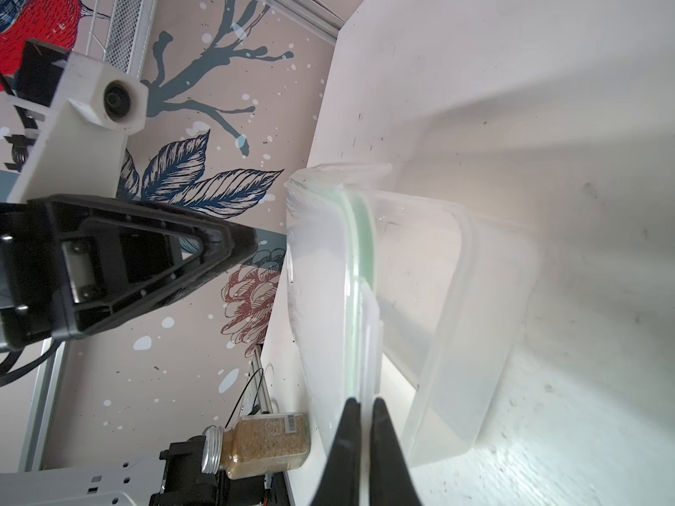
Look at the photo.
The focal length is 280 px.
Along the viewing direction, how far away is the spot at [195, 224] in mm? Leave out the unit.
163
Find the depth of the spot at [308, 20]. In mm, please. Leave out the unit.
647
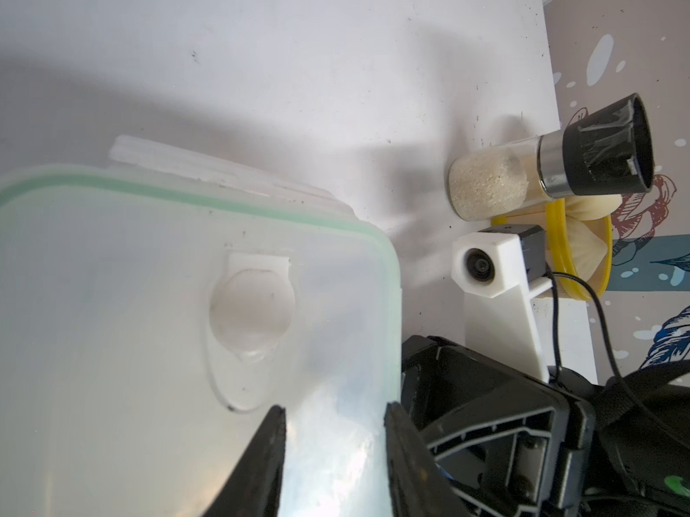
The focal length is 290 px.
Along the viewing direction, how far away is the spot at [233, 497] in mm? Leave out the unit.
61
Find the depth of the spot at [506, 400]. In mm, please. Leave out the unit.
142
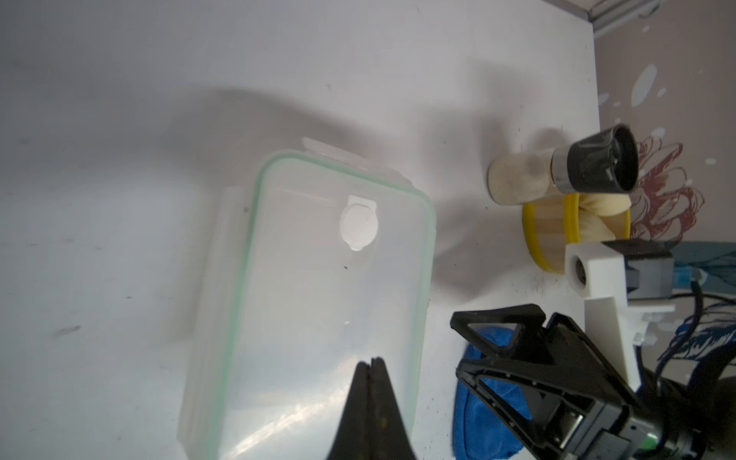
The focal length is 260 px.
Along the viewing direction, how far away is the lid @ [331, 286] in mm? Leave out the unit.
163
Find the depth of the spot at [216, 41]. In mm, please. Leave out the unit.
205
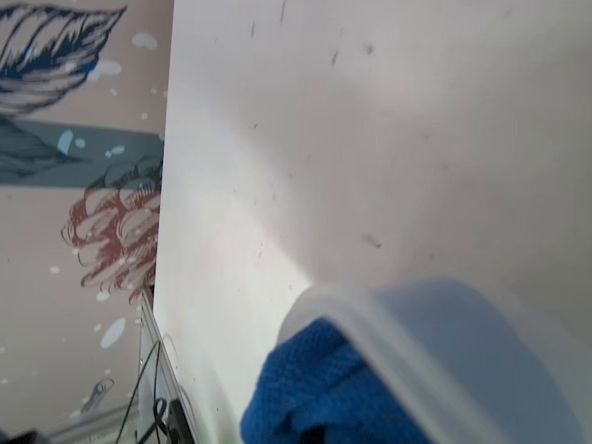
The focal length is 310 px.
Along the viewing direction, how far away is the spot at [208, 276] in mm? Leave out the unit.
350
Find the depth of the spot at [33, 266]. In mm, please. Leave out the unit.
513
